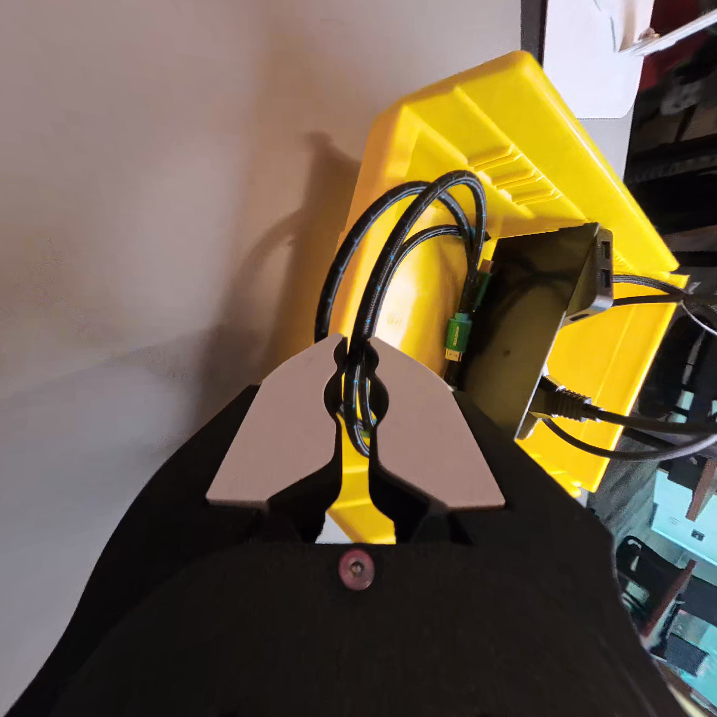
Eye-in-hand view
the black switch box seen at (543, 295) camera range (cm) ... 21.9
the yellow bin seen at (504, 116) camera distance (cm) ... 13.3
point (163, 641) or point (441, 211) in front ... point (163, 641)
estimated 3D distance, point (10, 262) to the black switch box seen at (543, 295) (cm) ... 29.7
